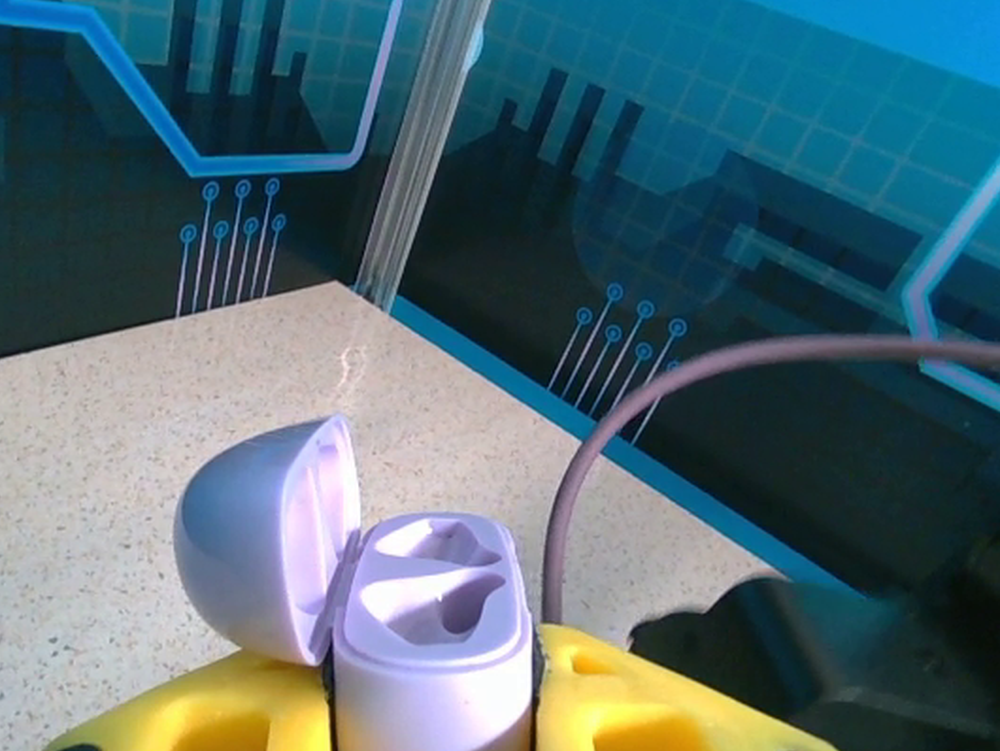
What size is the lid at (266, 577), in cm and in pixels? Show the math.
True span ~ 2.4 cm
Endpoints: (266, 434), (266, 655)
Apparent span = 655 - 434 = 221 px
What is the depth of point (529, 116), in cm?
75.6
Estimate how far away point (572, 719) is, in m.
0.070
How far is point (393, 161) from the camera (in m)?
0.830
